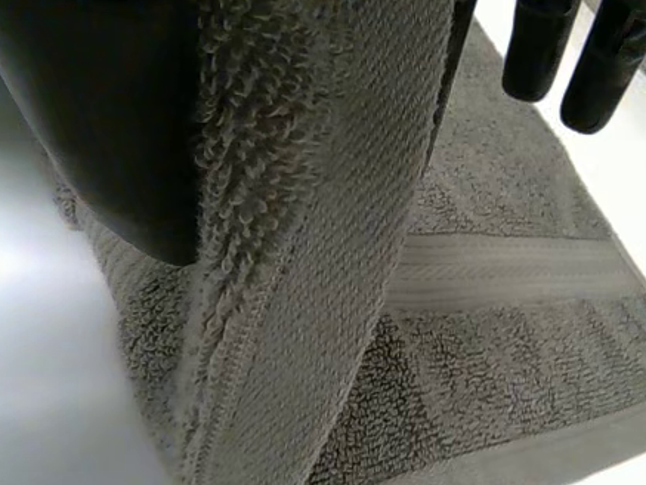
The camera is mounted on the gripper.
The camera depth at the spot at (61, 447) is 19.7cm.
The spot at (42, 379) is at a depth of 20.5cm.
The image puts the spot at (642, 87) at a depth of 60.1cm.
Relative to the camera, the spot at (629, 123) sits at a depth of 53.8cm.
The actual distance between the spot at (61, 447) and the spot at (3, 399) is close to 2.5cm.
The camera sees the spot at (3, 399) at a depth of 19.9cm.
